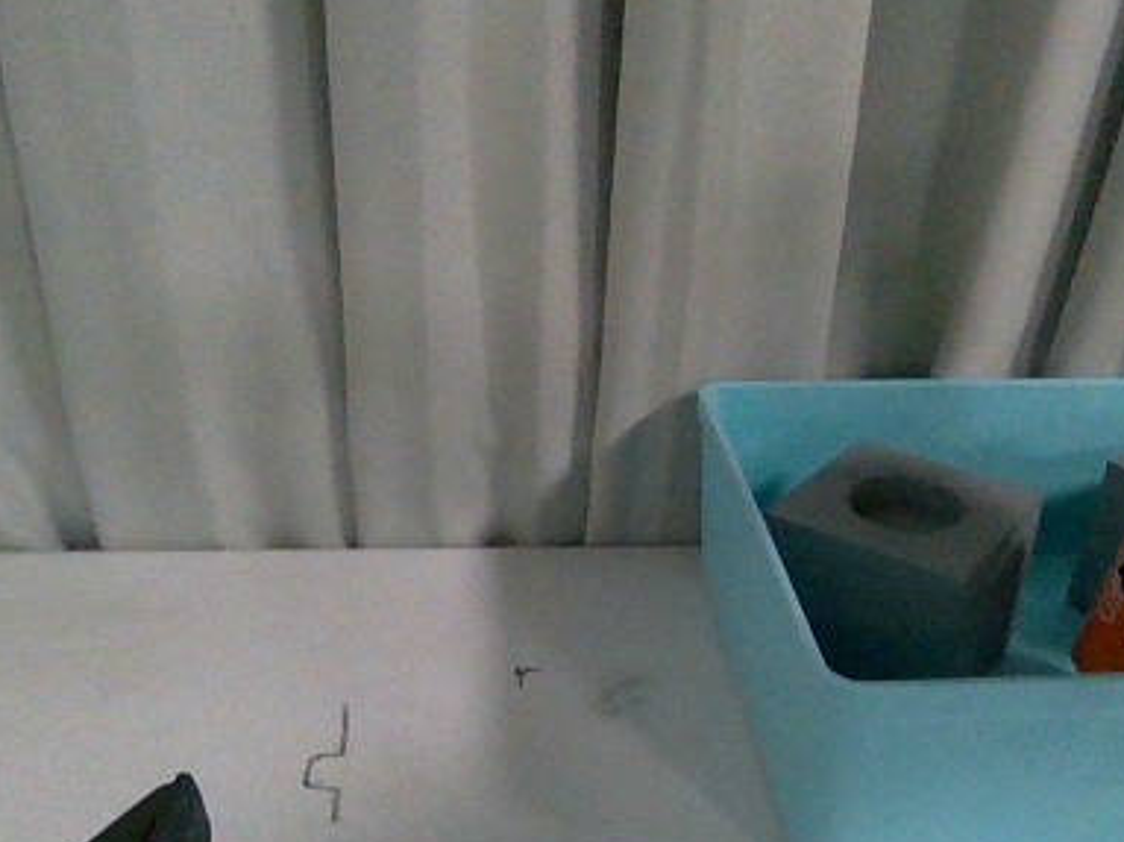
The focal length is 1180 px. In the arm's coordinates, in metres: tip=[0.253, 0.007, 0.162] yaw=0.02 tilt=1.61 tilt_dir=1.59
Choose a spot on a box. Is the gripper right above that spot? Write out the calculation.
Box: at (917, 811)
Spot straight below the gripper: below the picture
Error right in the picture ≈ 0.125 m
Error up in the picture ≈ 0.235 m
Picture right, in the arm's axes = (cos(yaw), sin(yaw)) = (cos(0.02), sin(0.02)) = (1.000, 0.020)
Picture up, in the arm's axes = (-sin(yaw), cos(yaw)) = (-0.020, 1.000)
Move = error right × picture right + error up × picture up = 0.125 × (1.000, 0.020) + 0.235 × (-0.020, 1.000) = (0.120, 0.237) m
Target = tip + move = (0.253, 0.007) + (0.120, 0.237) = (0.373, 0.244) m
Distance to move = √(0.120² + 0.237²) = 0.266 m
Lined up (within 0.02 m)? 0.266 ≥ 0.02, so no
